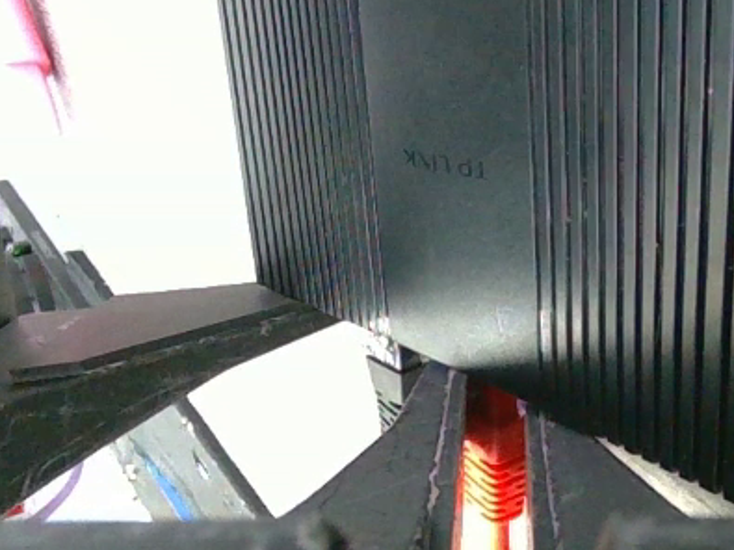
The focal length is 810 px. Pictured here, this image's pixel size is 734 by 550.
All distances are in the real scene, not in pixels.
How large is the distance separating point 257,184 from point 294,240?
0.050 ft

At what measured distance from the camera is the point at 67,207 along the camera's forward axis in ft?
1.45

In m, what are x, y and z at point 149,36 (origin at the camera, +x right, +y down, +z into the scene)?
(-0.070, -0.079, 0.285)

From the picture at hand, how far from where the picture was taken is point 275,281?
0.570 feet

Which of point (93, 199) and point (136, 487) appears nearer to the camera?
point (93, 199)

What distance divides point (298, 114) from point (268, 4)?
20mm

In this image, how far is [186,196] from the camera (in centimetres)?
29.3

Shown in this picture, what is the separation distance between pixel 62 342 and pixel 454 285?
0.271ft

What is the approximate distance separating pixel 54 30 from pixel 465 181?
0.32 m

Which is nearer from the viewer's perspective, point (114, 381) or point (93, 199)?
point (114, 381)

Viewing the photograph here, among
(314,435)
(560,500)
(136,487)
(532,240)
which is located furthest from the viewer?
(136,487)

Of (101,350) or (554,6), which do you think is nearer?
(554,6)

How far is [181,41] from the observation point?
0.26 metres

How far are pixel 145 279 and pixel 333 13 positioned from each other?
0.25 meters

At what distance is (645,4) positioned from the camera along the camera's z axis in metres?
0.08

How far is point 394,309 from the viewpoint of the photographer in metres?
0.14

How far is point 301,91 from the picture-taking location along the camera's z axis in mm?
145

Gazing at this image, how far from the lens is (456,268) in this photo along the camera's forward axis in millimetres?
119

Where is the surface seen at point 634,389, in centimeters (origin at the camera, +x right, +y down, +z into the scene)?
(3.2, 1.4, 9.4)

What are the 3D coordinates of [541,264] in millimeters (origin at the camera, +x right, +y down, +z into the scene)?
(23, -1, 103)

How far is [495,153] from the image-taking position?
0.11 metres

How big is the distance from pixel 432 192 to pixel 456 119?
0.01m

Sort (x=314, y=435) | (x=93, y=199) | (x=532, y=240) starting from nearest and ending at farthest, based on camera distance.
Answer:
(x=532, y=240) → (x=314, y=435) → (x=93, y=199)
